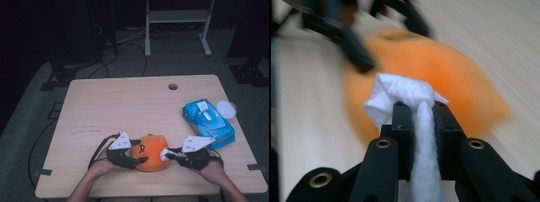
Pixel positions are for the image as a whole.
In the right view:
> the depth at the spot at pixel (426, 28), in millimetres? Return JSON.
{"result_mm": 180}
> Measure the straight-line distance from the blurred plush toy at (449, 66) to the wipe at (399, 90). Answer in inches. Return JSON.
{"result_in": 1.9}
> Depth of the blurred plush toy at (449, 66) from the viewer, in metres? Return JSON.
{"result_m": 0.131}
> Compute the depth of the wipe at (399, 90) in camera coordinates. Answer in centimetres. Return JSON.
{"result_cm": 10.2}
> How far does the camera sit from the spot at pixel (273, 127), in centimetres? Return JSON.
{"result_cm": 28.0}
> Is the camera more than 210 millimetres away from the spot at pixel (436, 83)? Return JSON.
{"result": false}
